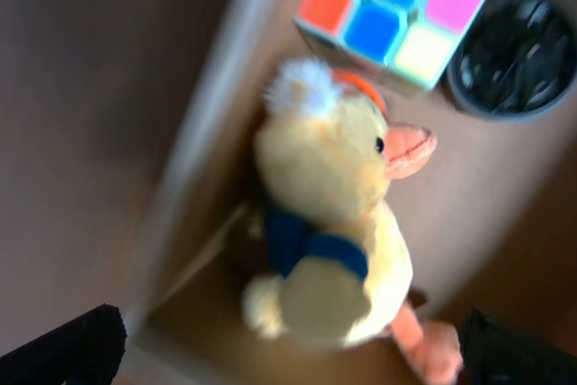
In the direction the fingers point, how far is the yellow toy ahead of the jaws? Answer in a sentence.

The axial distance from the jaws to the yellow toy is 0.049m.

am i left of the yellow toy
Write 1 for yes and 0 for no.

1

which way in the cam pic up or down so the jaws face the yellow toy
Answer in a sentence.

Aiming the end effector at the yellow toy requires, in the camera image, a move up.

